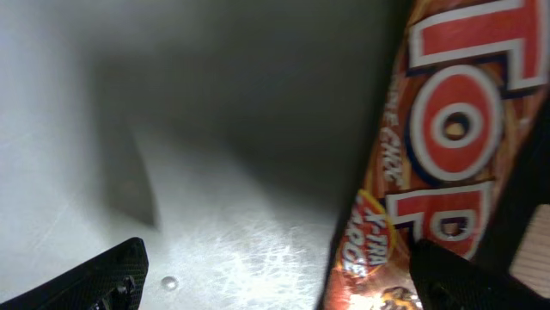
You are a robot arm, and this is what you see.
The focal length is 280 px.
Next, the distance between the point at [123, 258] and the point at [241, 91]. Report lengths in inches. It comes to 2.6 inches.
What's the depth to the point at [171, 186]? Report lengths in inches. 4.1 inches from the camera.
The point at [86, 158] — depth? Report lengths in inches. 4.0 inches.
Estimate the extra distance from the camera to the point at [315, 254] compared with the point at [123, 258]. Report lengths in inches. The point at [315, 254] sits 0.9 inches further back.
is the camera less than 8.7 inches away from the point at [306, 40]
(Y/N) Y
